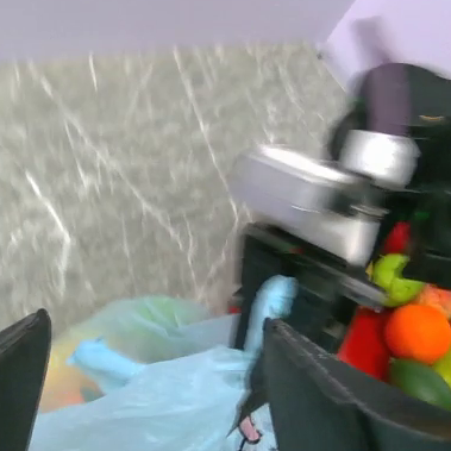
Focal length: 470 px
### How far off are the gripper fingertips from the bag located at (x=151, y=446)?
5.3 in

